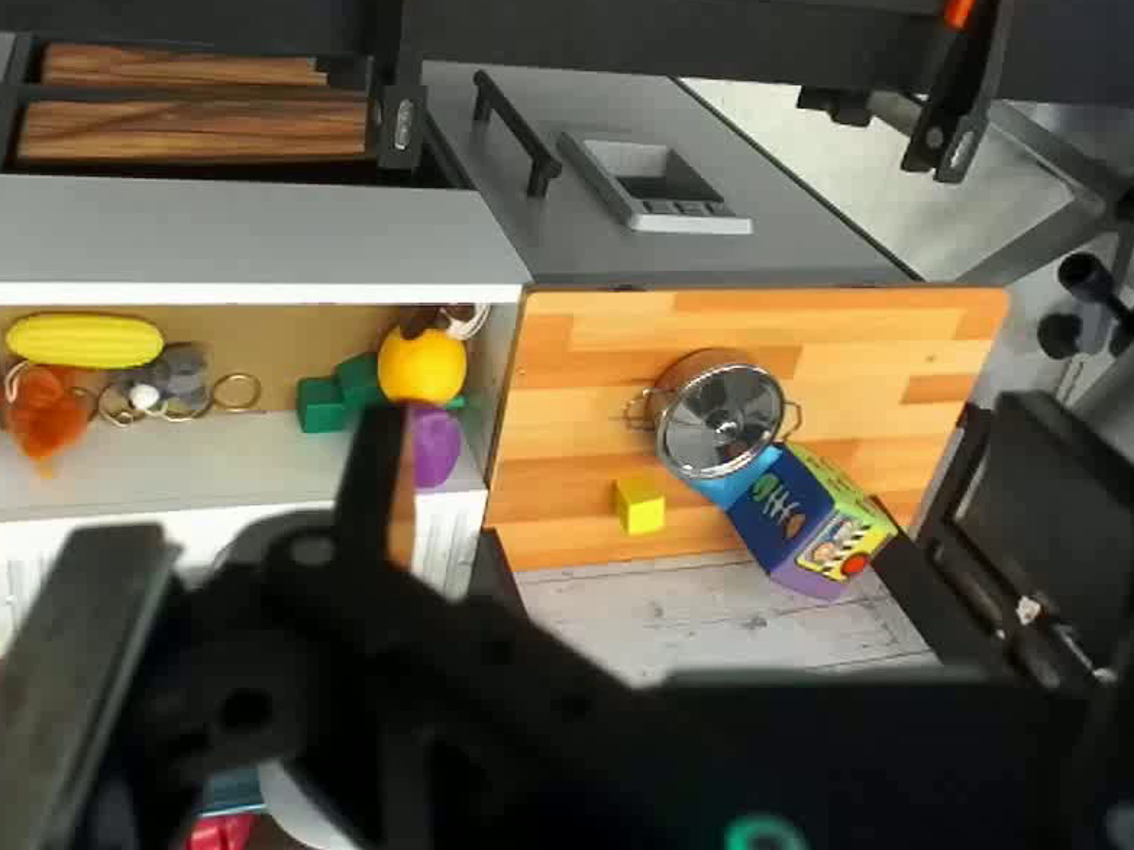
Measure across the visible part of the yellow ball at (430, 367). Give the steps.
True size ≈ 6.3 cm
Edges: (378, 367), (465, 367)
Size in the image = 465 − 378 = 87 px
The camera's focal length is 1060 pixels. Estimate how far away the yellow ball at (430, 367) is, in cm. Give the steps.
Distance = focal length × true size ÷ size in the image = 1060 × 6.3 ÷ 87 = 76.8 cm
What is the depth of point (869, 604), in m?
0.851
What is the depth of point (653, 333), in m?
0.729
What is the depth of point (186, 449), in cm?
75.0
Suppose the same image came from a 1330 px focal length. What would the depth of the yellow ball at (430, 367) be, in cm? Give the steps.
Distance = focal length × true size ÷ size in the image = 1330 × 6.3 ÷ 87 = 96.3 cm
